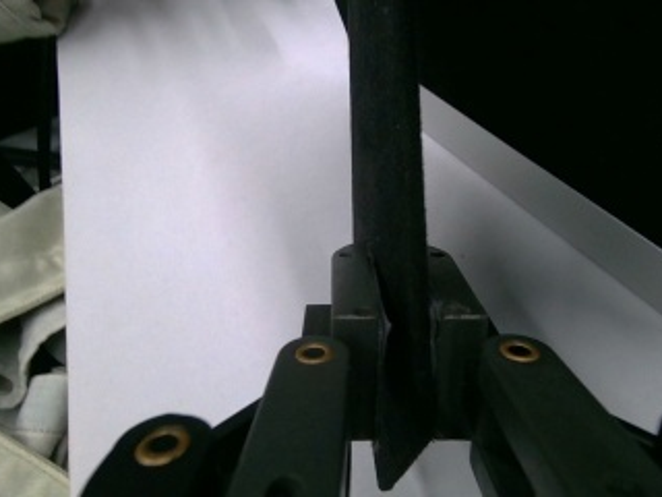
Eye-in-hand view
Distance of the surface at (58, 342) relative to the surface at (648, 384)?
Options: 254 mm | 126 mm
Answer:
254 mm
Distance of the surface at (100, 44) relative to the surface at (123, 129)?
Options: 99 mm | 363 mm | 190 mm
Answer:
99 mm
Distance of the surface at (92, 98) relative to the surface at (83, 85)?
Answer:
18 mm
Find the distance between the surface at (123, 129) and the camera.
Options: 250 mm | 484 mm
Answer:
250 mm
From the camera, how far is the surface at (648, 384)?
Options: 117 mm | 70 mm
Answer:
117 mm
